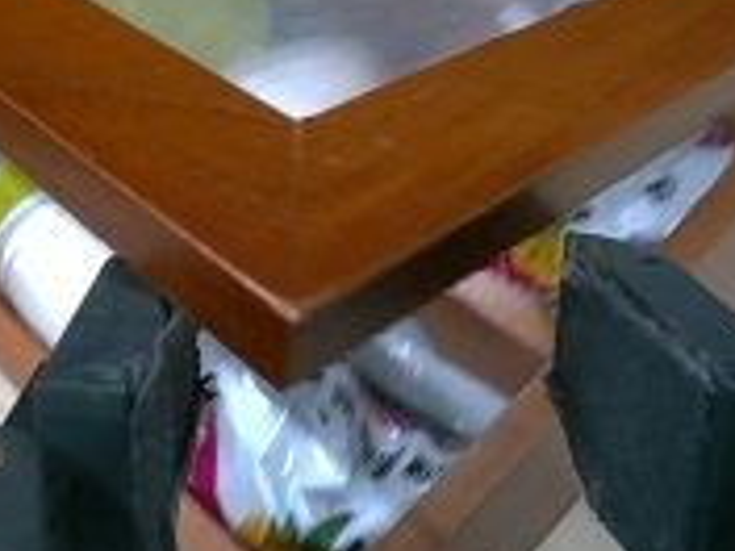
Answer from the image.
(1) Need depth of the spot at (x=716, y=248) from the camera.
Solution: 15.7 cm
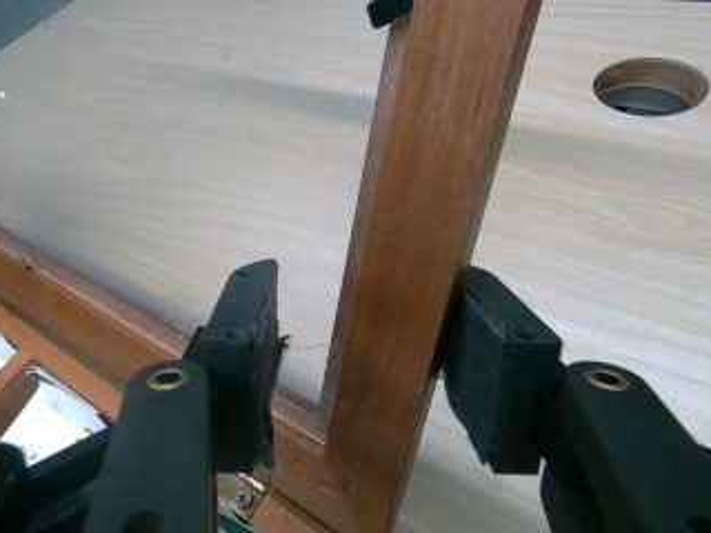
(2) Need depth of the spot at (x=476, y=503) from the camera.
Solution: 15.6 cm
